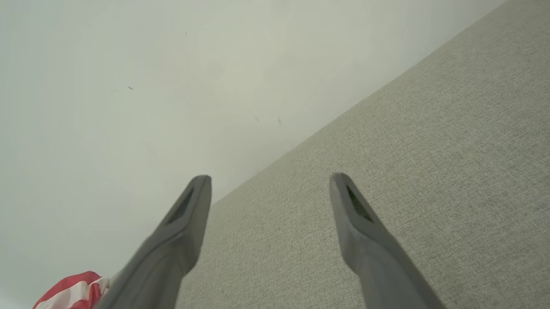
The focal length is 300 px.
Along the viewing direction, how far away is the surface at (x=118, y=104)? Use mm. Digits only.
632

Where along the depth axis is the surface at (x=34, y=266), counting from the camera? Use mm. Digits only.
889

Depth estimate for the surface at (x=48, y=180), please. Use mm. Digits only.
735

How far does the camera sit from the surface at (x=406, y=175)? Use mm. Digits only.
254

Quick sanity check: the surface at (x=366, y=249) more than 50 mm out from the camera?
Yes.

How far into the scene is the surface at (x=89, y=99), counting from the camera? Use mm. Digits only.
632

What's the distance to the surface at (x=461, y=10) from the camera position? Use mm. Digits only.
511

